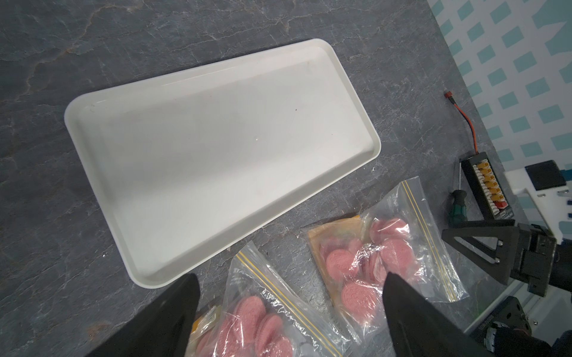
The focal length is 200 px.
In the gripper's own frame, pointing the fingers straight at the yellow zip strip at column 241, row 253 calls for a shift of 2.2 in left and 3.8 in down.
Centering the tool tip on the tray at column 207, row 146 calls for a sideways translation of 4.4 in left.
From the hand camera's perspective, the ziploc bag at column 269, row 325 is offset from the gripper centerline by 6.7 in down.
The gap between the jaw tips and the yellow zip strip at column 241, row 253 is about 6.1 in.
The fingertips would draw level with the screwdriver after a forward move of 9.7 in.
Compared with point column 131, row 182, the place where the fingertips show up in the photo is lower.
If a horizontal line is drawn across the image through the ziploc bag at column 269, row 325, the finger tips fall above it.
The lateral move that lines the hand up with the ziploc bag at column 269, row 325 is 0.9 in left.
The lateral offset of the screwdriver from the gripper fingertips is 12.8 in right.
